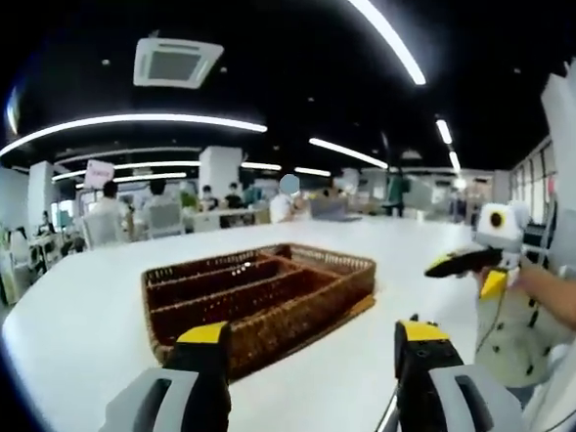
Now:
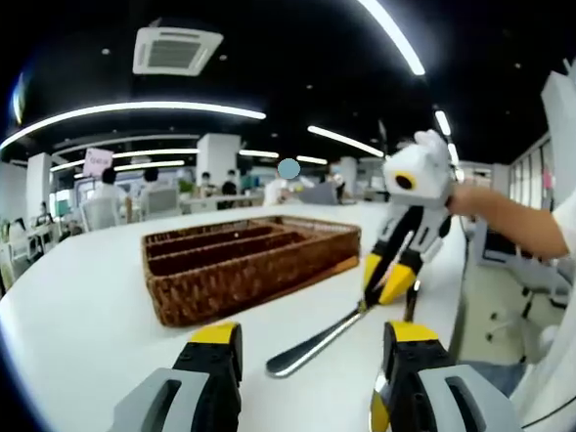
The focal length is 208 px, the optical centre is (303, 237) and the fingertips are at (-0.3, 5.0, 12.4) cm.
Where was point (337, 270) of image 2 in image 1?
[353, 313]
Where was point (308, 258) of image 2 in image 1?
[323, 304]
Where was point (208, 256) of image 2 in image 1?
[215, 304]
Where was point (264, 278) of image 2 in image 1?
[279, 334]
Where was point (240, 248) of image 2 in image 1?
[249, 293]
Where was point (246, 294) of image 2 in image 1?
[261, 351]
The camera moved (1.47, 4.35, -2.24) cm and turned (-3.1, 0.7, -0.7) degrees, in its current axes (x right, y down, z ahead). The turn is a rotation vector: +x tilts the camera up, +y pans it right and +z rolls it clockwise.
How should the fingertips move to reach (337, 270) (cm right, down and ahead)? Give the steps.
Same point in image 1: (353, 313)
Lens distortion: too large to triangulate
Depth ≈ 29.8 cm
Right of the camera ≈ 5.1 cm
Down from the camera ≈ 4.7 cm
Offset = (right, down, depth) − fingertips = (5.1, 4.7, 29.8) − (-0.3, 5.0, 12.4) = (5.4, -0.3, 17.4) cm
Would the fingertips close on that exact spot? no
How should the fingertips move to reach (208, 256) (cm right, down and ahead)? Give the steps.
Same point in image 1: (215, 304)
Lens distortion: too large to triangulate
Depth ≈ 25.8 cm
Right of the camera ≈ -12.7 cm
Down from the camera ≈ 2.5 cm
Offset = (right, down, depth) − fingertips = (-12.7, 2.5, 25.8) − (-0.3, 5.0, 12.4) = (-12.4, -2.5, 13.4) cm
Would the fingertips close on that exact spot? no
